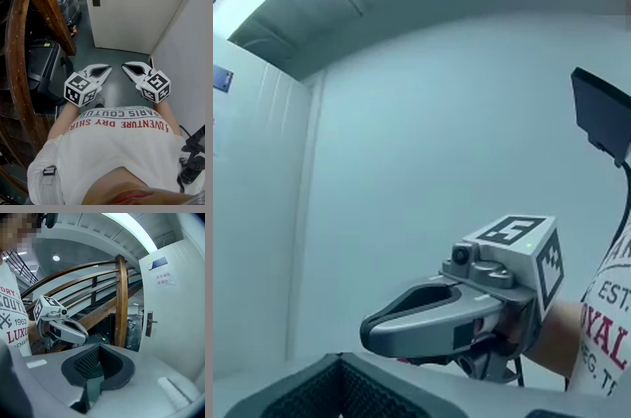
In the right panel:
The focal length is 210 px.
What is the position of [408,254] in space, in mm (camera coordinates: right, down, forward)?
(-47, 172, 797)

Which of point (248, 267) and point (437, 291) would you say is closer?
point (437, 291)

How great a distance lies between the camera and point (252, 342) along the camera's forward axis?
61.6 cm

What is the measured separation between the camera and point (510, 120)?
81.5cm

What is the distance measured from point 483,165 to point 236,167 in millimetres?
963

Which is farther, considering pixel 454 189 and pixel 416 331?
pixel 454 189

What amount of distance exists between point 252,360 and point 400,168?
1.120 metres

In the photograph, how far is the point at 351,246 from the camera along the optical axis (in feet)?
2.792

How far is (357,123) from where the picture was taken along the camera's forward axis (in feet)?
3.158

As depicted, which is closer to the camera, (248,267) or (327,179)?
(248,267)

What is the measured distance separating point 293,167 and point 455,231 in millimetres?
818

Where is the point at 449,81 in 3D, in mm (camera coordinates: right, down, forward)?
(143, -531, 900)

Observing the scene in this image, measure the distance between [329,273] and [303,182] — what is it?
0.494m

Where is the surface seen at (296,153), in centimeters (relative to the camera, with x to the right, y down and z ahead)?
(-61.2, -31.6, 95.4)

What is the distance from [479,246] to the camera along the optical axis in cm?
20.6

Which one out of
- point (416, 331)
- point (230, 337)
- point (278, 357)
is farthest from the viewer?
point (278, 357)

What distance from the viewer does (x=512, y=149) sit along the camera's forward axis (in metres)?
0.794

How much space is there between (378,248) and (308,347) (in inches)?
25.22

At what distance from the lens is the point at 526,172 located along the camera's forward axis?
769 millimetres

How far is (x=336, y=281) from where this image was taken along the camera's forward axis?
83.3cm

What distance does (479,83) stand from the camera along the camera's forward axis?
870 mm

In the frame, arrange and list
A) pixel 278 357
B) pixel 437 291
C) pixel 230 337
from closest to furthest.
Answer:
pixel 437 291 → pixel 230 337 → pixel 278 357

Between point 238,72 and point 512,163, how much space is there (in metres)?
1.179
